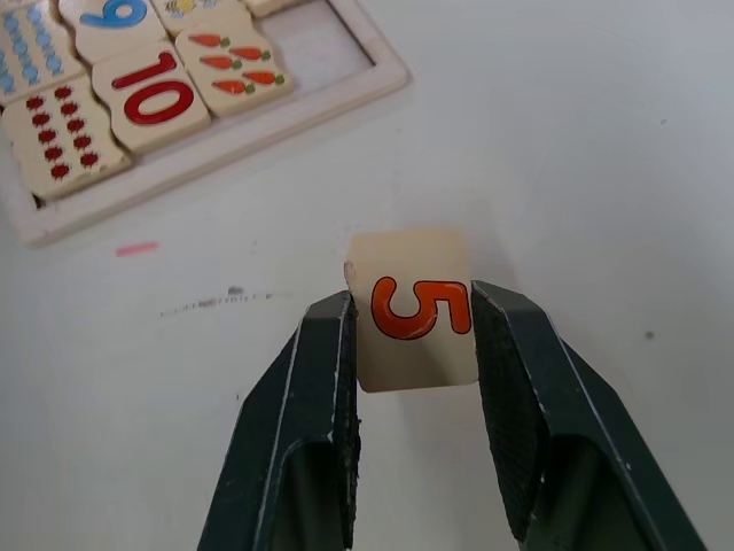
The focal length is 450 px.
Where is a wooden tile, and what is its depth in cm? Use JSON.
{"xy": [149, 92], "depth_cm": 13.7}
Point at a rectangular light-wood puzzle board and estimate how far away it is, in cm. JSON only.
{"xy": [118, 117], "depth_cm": 13.4}
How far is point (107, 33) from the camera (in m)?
0.14
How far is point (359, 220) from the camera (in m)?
0.13
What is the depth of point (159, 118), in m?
0.13
